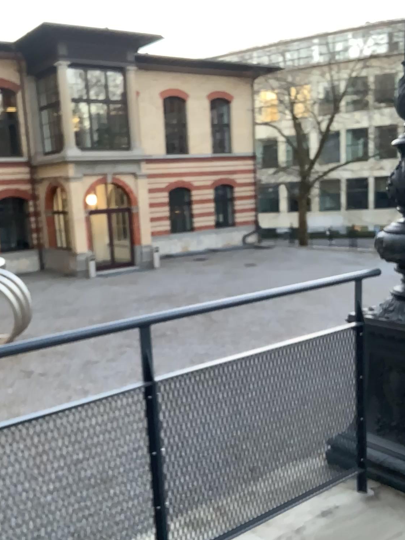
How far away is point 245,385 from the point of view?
2152 mm

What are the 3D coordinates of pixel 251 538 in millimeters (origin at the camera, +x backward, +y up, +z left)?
(-2295, -1063, -192)

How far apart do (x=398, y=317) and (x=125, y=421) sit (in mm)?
1379

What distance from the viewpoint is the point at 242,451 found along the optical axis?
7.11 feet

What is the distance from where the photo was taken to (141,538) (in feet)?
6.28

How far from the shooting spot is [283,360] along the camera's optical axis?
7.45ft

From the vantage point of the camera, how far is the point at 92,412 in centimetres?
175

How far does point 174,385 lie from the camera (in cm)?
194

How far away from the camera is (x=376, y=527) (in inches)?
93.0

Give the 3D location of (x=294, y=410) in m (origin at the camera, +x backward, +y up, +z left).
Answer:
(-2.33, -0.56, -0.37)

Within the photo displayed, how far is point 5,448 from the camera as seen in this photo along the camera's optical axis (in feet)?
5.21

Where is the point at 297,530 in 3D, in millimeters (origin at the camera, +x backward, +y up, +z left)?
(-2354, -1055, -385)

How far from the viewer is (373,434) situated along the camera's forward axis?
107 inches
